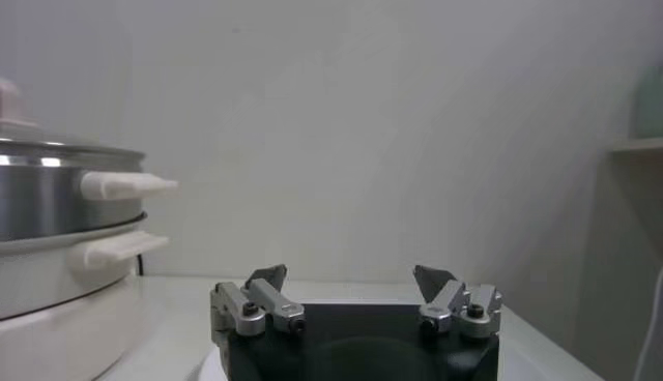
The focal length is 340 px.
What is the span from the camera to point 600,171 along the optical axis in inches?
25.61

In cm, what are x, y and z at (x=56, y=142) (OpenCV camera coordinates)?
(-21.8, -3.9, 26.2)

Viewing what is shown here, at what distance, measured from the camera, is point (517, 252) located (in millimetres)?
658

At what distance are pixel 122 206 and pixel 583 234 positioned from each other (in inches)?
30.45

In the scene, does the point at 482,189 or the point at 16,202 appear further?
the point at 482,189

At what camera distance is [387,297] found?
57.4 centimetres

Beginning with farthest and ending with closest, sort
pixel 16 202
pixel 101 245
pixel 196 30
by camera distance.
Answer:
1. pixel 196 30
2. pixel 101 245
3. pixel 16 202

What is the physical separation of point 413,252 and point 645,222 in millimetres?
465

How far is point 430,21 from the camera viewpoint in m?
0.620

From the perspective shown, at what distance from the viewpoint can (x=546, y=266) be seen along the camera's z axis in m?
0.663

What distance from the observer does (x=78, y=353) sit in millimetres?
295

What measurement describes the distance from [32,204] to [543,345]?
0.550 meters

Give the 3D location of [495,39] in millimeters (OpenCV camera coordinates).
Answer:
(298, -282, 625)

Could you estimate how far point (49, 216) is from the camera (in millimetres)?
262

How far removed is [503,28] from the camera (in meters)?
0.623

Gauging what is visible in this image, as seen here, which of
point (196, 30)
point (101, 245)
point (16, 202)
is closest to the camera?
point (16, 202)

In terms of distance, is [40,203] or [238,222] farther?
[238,222]

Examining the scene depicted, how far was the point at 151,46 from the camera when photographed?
618mm

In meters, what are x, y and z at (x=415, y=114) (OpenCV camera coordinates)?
(0.150, -0.145, 0.633)

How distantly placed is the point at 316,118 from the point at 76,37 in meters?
0.464

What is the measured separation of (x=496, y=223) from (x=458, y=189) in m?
0.100

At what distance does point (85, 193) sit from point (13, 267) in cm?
7.0
